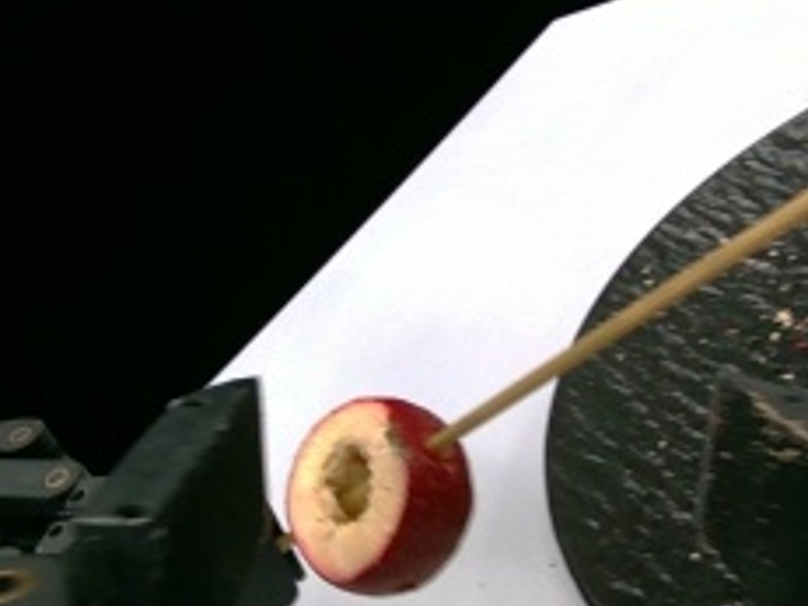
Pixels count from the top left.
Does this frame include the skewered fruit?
Yes
